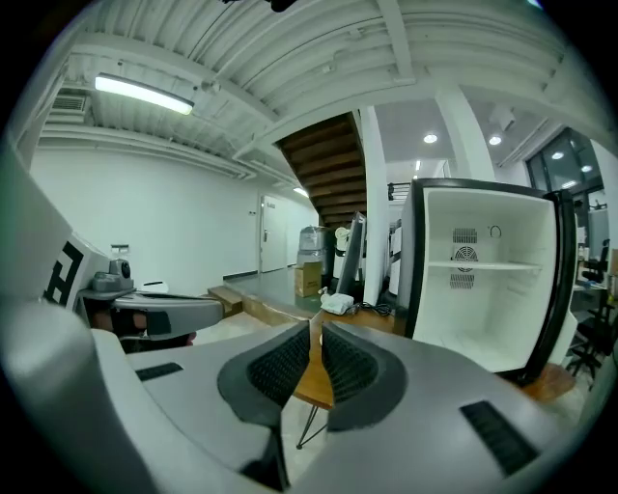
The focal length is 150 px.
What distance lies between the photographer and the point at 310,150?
3.27 metres

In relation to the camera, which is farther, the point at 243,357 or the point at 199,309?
the point at 199,309

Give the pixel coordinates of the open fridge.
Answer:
(484,280)

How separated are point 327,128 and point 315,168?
1110 mm

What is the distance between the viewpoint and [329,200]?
4.45 metres

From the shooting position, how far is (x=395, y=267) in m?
1.88

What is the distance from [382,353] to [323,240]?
3.50 meters

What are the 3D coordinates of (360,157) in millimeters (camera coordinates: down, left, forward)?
(-2192, -1193, 2959)

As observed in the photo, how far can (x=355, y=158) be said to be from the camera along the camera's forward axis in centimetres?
301.7

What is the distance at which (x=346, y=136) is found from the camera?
9.122 feet

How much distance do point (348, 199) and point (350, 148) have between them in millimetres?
1477

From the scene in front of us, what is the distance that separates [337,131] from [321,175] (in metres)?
1.32

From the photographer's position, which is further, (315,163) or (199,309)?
(315,163)

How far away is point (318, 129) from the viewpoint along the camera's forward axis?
2.73 metres

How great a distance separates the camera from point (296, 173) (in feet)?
12.91

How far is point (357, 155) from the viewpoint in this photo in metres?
2.98

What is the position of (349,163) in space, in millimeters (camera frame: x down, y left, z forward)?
(-2197, -986, 3249)
